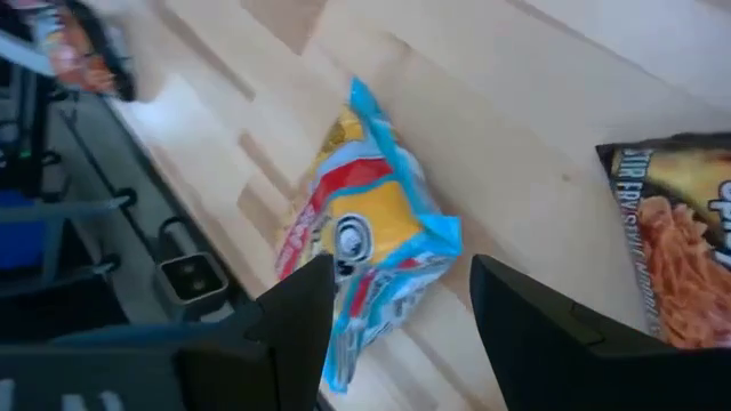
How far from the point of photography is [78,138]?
2.538m

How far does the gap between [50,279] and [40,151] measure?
2261 mm

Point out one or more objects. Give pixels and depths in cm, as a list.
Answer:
- blue-and-pink packet (366,230): 14.8 cm

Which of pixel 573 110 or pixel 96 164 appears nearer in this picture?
pixel 573 110

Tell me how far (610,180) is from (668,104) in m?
0.036

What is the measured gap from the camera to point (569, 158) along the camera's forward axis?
16.2 cm

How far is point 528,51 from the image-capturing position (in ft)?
0.546

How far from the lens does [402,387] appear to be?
230 mm

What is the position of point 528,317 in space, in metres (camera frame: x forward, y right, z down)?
(0.078, 0.033, 0.023)

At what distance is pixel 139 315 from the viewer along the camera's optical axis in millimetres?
2240

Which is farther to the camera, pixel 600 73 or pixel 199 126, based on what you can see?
pixel 199 126

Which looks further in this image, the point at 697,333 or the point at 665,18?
the point at 665,18

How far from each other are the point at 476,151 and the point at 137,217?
7.947 feet

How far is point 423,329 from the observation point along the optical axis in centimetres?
21.6

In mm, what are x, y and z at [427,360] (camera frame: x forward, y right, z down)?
(217, 34, 89)

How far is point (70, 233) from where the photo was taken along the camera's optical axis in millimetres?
2524

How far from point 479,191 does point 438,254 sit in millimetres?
68

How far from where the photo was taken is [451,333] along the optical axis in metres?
0.206
